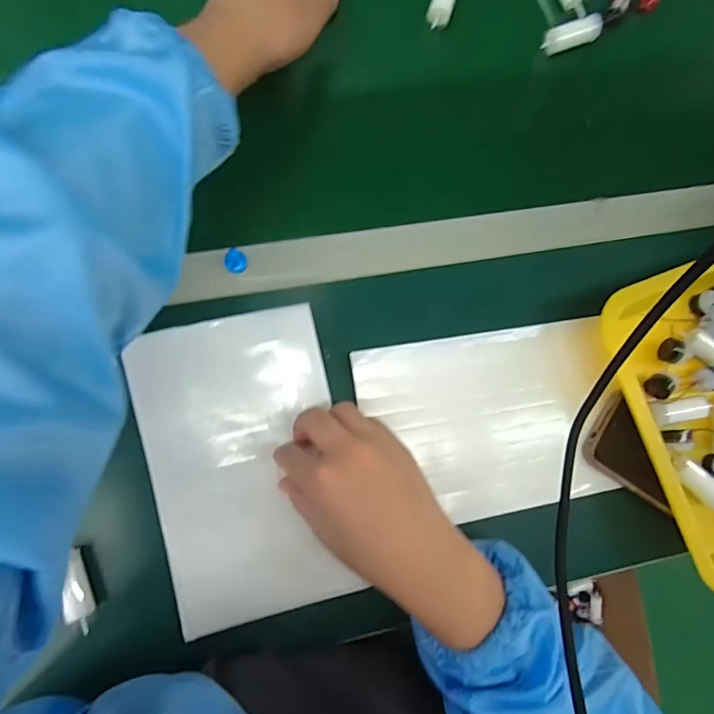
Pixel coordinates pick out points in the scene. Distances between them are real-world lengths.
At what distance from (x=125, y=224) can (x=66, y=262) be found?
0.143 feet

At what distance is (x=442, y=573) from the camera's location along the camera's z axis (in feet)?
0.873

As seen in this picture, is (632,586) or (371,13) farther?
(632,586)

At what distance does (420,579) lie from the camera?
266mm

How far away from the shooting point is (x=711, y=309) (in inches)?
15.92

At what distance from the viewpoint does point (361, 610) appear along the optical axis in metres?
0.361

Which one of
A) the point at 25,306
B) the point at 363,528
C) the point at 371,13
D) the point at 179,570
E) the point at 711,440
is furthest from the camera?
the point at 371,13

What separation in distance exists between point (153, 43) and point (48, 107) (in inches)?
2.57

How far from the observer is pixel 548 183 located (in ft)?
1.609

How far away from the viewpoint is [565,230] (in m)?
0.433

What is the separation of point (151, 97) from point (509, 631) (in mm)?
364

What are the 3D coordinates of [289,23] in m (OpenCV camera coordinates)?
(-0.049, -0.235, 0.345)

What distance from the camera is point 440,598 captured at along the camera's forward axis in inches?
10.38

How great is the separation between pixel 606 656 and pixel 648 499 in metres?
0.136

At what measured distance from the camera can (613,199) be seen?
440 millimetres

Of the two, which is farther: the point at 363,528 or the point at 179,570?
the point at 179,570

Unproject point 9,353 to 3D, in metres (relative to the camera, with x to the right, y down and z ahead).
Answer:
(-0.136, 0.000, 0.179)

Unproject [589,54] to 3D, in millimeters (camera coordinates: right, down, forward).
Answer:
(232, -299, 480)

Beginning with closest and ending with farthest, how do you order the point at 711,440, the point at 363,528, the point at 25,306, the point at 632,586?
the point at 25,306 < the point at 363,528 < the point at 711,440 < the point at 632,586

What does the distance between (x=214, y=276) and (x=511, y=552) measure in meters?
0.311

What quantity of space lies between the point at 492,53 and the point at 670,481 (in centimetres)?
41.9

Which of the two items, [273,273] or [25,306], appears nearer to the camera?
[25,306]

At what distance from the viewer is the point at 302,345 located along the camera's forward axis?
0.382m
